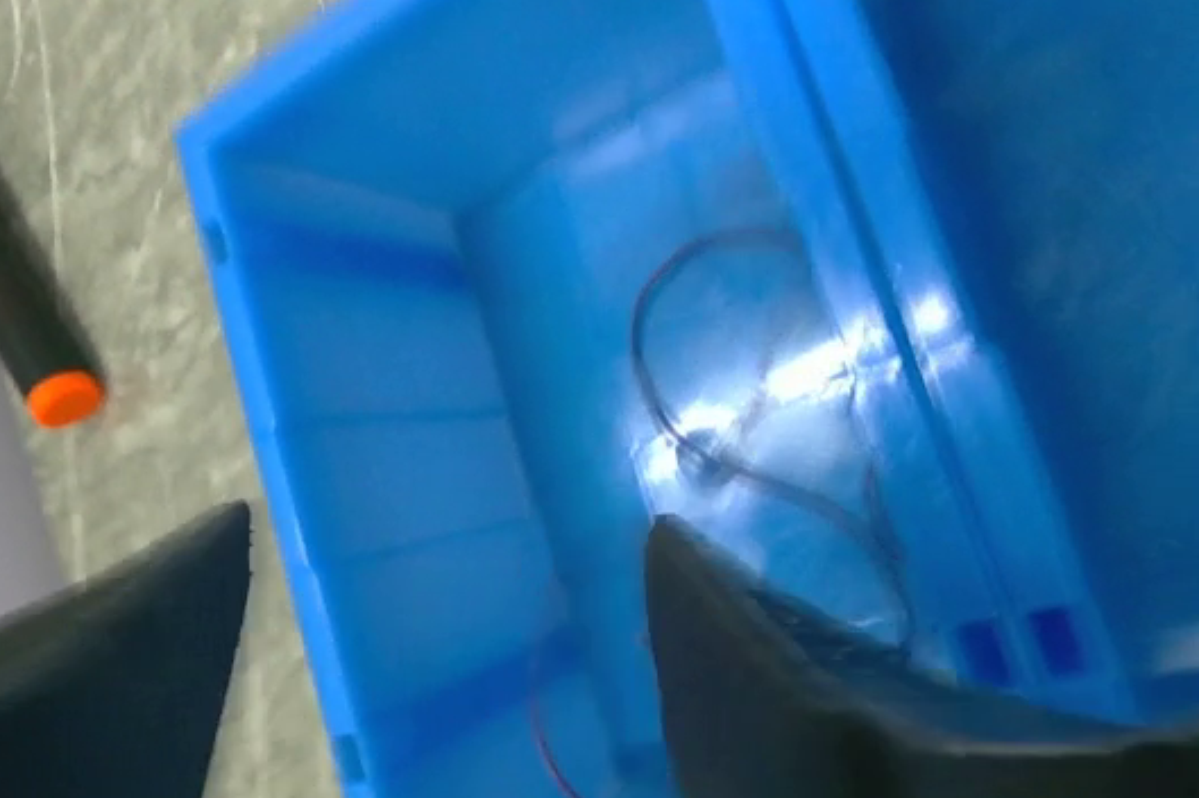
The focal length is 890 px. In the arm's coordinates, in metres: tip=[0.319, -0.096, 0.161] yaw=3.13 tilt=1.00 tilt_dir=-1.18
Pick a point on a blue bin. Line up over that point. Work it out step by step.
Blue bin: pixel (436, 416)
Spot straight below the gripper: (714, 483)
Gap right in the picture ≈ -0.074 m
Gap up in the picture ≈ 0.019 m
Picture right, in the arm's axes = (cos(yaw), sin(yaw)) = (cos(3.13), sin(3.13)) = (-1.000, 0.012)
Picture up, in the arm's axes = (-sin(yaw), cos(yaw)) = (-0.012, -1.000)
Move = gap right · picture right + gap up · picture up = -0.074 · (-1.000, 0.012) + 0.019 · (-0.012, -1.000) = (0.074, -0.020) m
New position = tip + move = (0.319, -0.096) + (0.074, -0.020) = (0.393, -0.116) m
Distance to move = √(0.074² + (-0.020)²) = 0.077 m
Already lined up (within 0.02 m)? 0.077 ≥ 0.02, so no
